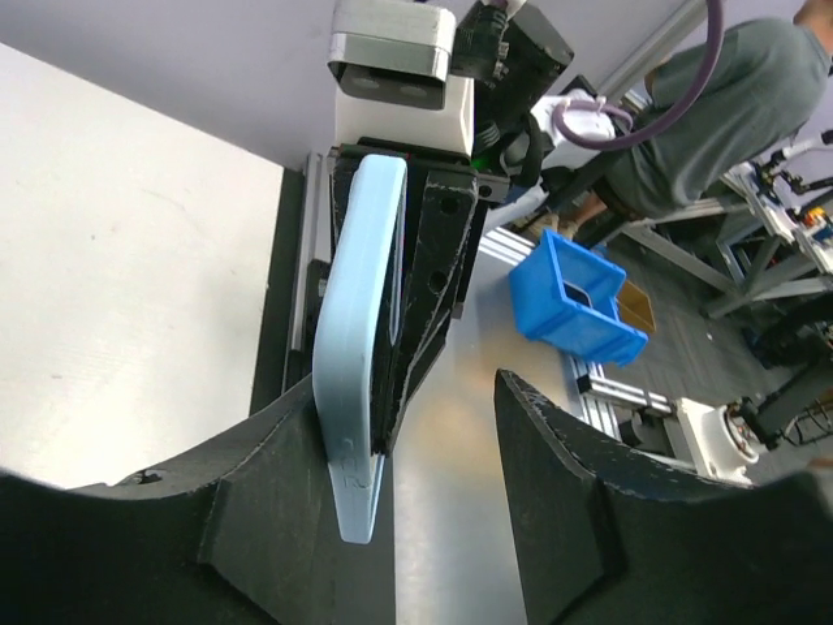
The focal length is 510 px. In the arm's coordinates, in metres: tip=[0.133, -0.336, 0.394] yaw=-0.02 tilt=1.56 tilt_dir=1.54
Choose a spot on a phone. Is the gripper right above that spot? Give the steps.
Phone: pixel (358, 327)
Going straight down, the gripper lands at: (138, 591)
Gap right in the image ~ -0.034 m, after correcting for the viewing angle (in raw pixels, the point is right of the landing spot)
Gap up in the image ~ -0.014 m, after correcting for the viewing angle (in raw pixels, the point is above the landing spot)
Image right, in the arm's axes = (cos(yaw), sin(yaw)) = (cos(-0.02), sin(-0.02)) = (1.000, -0.020)
Image up, in the arm's axes = (-sin(yaw), cos(yaw)) = (0.020, 1.000)
Move = gap right * image right + gap up * image up = -0.034 * (1.000, -0.020) + (-0.014) * (0.020, 1.000) = (-0.034, -0.013) m
New position = tip + move = (0.133, -0.336) + (-0.034, -0.013) = (0.099, -0.349) m
Distance to move = sqrt((-0.034)**2 + (-0.013)**2) = 0.036 m
Lined up (within 0.02 m)? 0.036 >= 0.02, so no
